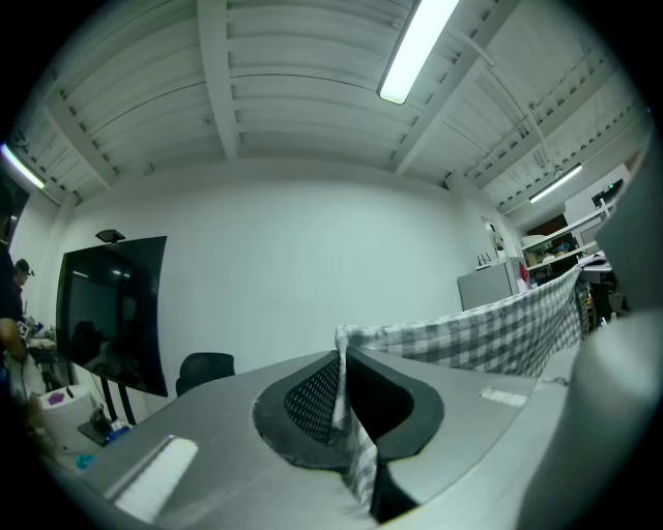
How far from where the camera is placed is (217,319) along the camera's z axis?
0.791 metres

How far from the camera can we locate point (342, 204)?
48.62 inches

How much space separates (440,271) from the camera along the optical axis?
126.5 cm

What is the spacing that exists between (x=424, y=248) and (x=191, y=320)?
186.1cm

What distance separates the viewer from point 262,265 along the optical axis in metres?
0.953

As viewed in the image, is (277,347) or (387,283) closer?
(277,347)

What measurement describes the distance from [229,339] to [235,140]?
5.300ft

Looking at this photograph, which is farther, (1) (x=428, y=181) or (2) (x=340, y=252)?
(1) (x=428, y=181)

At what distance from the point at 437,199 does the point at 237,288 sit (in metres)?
2.207

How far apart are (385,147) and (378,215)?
845 millimetres

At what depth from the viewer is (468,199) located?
147.9cm

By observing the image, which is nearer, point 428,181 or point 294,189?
point 294,189

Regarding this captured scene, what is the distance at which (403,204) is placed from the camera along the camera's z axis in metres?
1.411

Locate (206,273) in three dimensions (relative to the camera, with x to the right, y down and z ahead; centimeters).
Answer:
(-82.2, 4.9, 85.0)

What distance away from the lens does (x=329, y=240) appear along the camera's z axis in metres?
1.110

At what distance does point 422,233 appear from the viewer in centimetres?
135.0

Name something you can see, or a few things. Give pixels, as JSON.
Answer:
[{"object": "cloth", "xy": [487, 336]}]

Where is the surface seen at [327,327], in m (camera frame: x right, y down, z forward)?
(-0.035, 0.381, 0.929)
